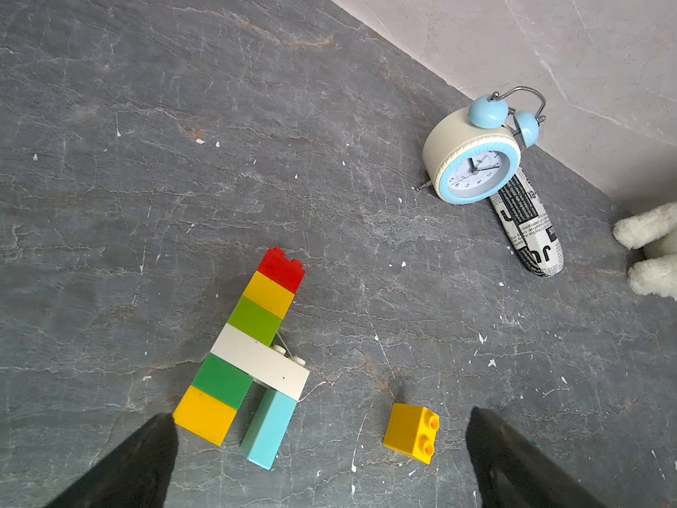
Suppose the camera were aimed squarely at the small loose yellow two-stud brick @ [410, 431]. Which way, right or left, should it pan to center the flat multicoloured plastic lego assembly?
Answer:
left
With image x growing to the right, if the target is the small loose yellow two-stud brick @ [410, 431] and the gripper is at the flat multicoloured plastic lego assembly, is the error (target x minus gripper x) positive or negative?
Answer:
positive
